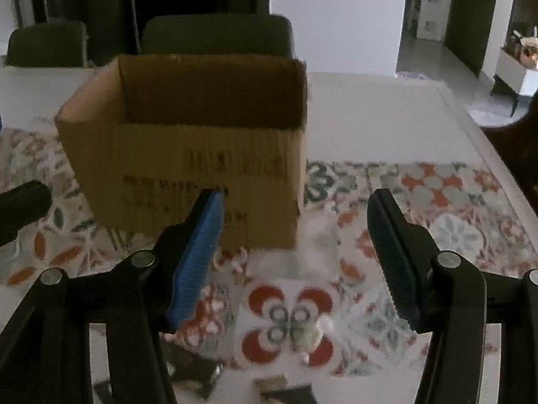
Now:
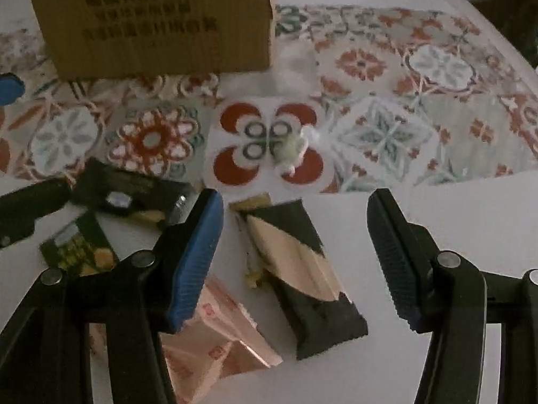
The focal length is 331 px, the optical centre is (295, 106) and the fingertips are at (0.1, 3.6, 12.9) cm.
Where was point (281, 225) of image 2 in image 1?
out of view
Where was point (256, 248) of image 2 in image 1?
out of view
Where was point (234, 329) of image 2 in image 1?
out of view
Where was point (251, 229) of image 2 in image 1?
out of view
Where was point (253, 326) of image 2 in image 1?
out of view
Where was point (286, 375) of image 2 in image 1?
out of view
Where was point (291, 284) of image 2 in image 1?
out of view
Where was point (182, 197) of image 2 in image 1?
[217, 370]
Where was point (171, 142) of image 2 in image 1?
[206, 318]
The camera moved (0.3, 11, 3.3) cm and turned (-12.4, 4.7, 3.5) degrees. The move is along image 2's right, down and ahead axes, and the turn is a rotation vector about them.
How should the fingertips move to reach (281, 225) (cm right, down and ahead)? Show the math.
In image 1: out of view, so can't triangulate
Depth by eye: about 17.2 cm
Right of the camera: about -0.7 cm
Down from the camera: about 6.5 cm
Offset = (right, down, depth) - fingertips = (-0.7, 6.5, 17.2) - (0.1, 3.6, 12.9) = (-0.8, 2.9, 4.3) cm
Would closing now pinch that exact spot? no
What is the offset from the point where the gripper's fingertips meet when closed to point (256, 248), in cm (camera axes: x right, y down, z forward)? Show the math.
In image 1: out of view, so can't triangulate
Depth by eye: about 16.4 cm
Right of the camera: about -2.1 cm
Down from the camera: about 7.6 cm
Offset = (right, down, depth) - fingertips = (-2.1, 7.6, 16.4) - (0.1, 3.6, 12.9) = (-2.2, 4.0, 3.5) cm
Would closing now pinch that exact spot? no
